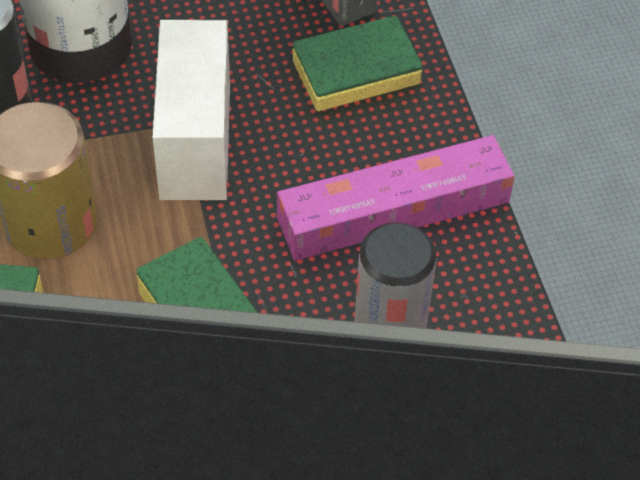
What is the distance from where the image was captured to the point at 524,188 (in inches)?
80.61

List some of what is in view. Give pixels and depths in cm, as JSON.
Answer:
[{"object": "box", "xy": [394, 196], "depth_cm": 122.5}]

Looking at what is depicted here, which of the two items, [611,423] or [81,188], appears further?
[81,188]

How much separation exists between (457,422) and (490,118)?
4.700 feet

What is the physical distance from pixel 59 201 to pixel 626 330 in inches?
37.69

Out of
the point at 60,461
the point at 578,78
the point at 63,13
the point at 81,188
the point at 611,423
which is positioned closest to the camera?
the point at 611,423

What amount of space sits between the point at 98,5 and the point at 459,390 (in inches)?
26.61

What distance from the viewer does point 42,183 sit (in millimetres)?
1145

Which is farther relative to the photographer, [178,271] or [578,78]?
[578,78]

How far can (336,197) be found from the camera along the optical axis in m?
1.223

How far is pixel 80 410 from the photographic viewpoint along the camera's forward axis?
738 mm

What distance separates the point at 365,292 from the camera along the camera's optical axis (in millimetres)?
1092

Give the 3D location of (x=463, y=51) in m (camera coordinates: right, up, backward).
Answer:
(0.199, 0.261, -2.181)

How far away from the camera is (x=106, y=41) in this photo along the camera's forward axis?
130.5 cm

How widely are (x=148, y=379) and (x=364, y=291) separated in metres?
0.401

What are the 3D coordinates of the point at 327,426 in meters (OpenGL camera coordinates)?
(0.003, -0.086, -0.728)

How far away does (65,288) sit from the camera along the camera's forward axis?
1.213 metres

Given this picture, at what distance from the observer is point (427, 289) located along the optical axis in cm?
108.8
